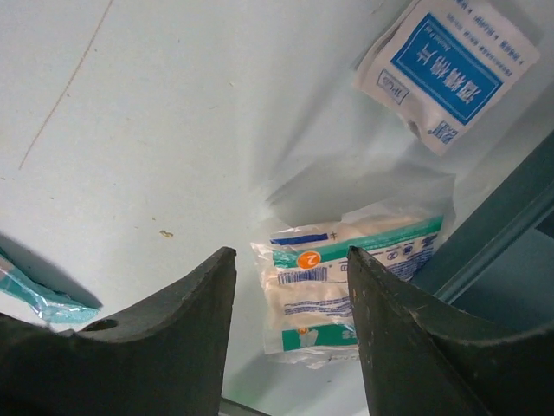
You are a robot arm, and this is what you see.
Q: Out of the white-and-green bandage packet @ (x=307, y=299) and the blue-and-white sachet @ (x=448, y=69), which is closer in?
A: The blue-and-white sachet
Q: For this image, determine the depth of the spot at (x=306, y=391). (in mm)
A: Approx. 250mm
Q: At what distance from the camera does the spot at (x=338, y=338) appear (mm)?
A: Approx. 210mm
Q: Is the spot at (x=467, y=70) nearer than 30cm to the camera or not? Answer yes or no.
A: Yes
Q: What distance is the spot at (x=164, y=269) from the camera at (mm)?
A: Approx. 187mm
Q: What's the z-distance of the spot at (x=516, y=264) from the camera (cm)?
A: Approx. 19cm
